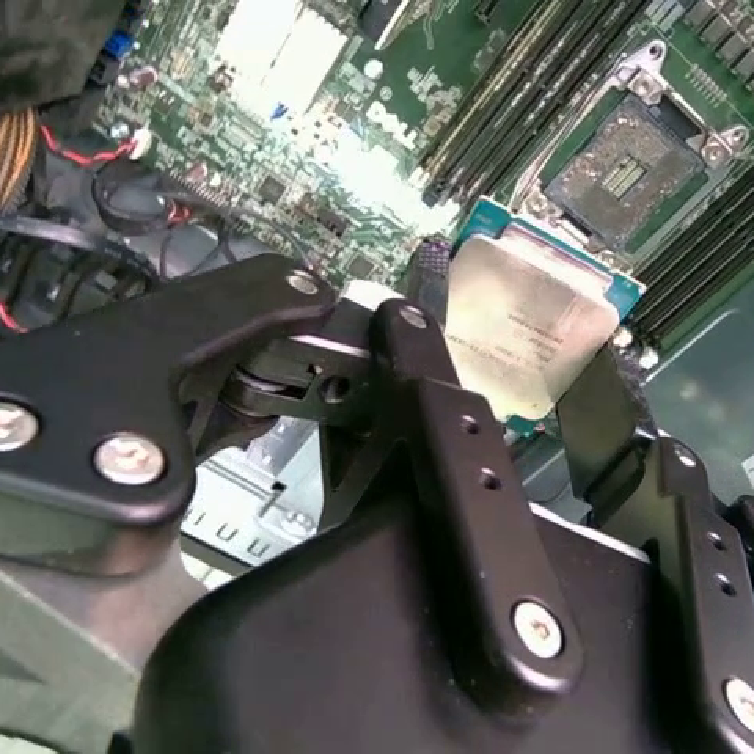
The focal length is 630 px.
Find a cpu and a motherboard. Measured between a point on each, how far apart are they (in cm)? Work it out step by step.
Cpu: pixel (533, 324), depth ≈ 14.6 cm
Motherboard: pixel (307, 151), depth ≈ 30.1 cm
Gap across the image ≈ 13.4 cm
Depth gap = 30.1 − 14.6 = 15.5 cm
Straight-line distance = √(gap across the image² + depth gap²) = √(13.4² + 15.5²) = 20.5 cm
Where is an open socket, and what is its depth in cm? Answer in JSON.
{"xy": [635, 151], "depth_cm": 29.1}
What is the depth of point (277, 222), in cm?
32.2
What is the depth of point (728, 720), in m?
0.064
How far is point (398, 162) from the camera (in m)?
0.302
